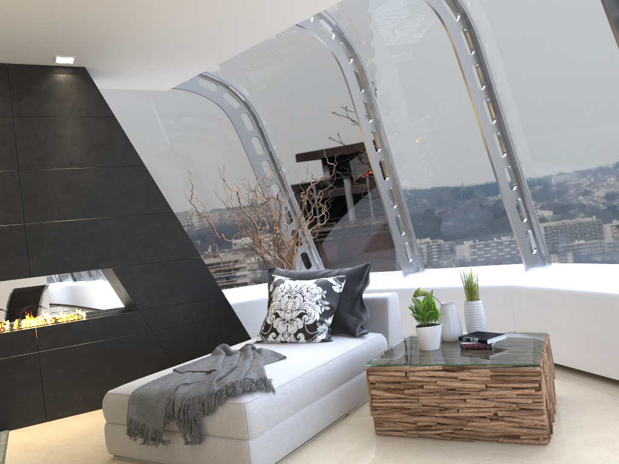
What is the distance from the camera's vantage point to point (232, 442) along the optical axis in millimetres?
2744

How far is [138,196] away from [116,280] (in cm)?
76

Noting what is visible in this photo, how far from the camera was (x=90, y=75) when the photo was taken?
15.8 feet

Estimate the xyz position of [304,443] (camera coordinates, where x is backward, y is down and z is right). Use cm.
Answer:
(-312, 123, -3)

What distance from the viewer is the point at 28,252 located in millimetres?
4296

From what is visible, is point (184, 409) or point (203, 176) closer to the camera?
point (184, 409)

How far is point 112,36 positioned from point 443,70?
2.76 m

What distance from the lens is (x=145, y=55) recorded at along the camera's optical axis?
4.51m

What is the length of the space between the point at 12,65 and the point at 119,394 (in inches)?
113

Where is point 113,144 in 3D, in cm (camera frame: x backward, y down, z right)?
(-467, -76, -171)

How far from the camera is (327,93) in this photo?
5.58 m

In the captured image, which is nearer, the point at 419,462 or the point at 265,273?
the point at 419,462

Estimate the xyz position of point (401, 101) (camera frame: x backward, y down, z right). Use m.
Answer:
(-5.09, -1.24, 0.88)

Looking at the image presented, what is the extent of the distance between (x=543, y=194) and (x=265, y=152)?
3.17 meters

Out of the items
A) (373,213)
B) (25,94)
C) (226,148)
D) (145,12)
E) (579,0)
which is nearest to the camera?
(579,0)

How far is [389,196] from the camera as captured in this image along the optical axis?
18.3 feet

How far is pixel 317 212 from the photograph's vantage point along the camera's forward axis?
6265mm

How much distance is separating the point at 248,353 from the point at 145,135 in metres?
3.22

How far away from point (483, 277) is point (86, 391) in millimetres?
3546

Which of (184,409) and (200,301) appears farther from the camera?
(200,301)

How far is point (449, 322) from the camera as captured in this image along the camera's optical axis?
3.51m

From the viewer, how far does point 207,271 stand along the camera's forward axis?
16.4 feet

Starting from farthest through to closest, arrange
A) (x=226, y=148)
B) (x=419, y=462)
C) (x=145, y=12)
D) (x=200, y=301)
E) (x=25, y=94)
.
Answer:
(x=226, y=148) > (x=200, y=301) > (x=25, y=94) > (x=145, y=12) > (x=419, y=462)
